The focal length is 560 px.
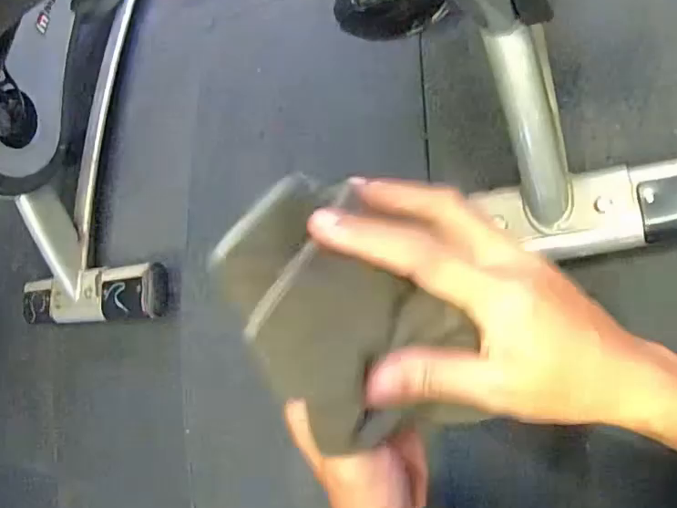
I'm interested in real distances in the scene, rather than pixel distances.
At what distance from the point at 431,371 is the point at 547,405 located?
0.053 metres

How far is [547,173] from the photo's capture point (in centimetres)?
60.8

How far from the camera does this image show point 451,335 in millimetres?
243

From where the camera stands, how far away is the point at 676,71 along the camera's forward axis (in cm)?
65.8

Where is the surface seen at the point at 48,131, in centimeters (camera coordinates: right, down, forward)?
(-61.8, -22.9, 103.7)

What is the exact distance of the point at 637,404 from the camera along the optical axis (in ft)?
0.720

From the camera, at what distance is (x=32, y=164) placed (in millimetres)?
1011

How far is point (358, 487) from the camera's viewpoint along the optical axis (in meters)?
0.237

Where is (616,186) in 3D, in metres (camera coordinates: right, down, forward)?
(0.324, -0.078, 0.600)

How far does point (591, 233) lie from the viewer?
1.982ft

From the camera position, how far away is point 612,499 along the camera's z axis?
0.582 m

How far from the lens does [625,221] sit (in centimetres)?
59.2

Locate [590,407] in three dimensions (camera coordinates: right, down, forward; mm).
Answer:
(107, 70, 222)
